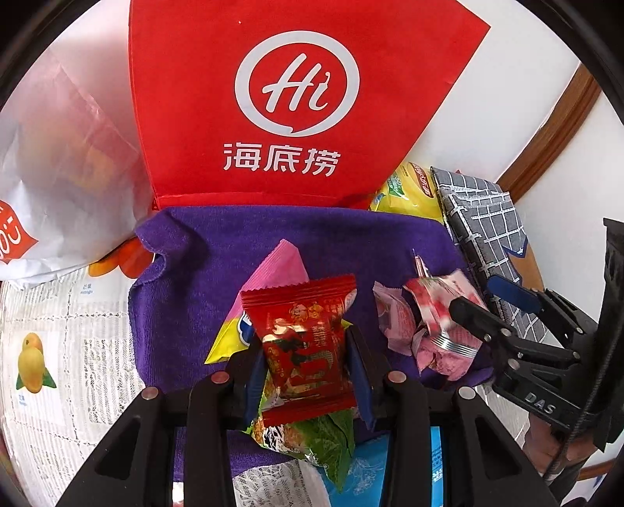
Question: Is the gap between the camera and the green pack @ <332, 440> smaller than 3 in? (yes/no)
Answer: No

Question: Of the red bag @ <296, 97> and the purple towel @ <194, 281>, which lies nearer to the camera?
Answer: The red bag

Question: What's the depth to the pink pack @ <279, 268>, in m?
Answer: 0.164 m

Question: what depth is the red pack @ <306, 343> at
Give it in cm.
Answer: 9.8 cm

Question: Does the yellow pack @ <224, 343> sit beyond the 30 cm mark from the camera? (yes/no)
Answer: No

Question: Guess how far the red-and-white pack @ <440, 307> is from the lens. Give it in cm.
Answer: 18.2 cm

